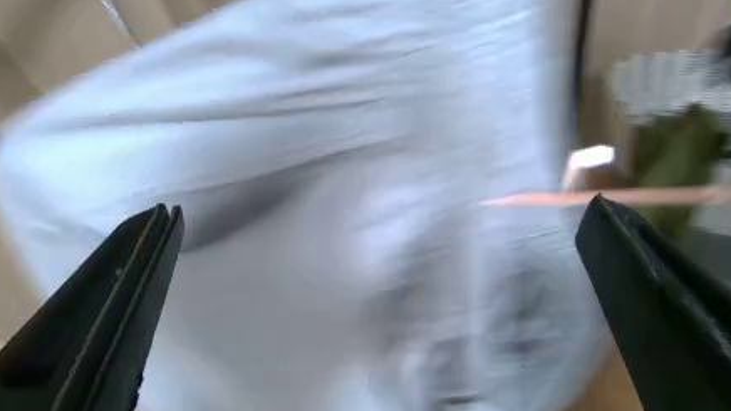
distance from camera to the surface at 730,178?
A) 58 centimetres
B) 84 centimetres
Answer: B
Range to the surface at 624,22?
A) 204 centimetres
B) 113 centimetres
C) 370 centimetres
D) 671 centimetres
Answer: B
Which object lies further away from the lens, the surface at 684,130 or the surface at 668,86?
A) the surface at 684,130
B) the surface at 668,86
Answer: B
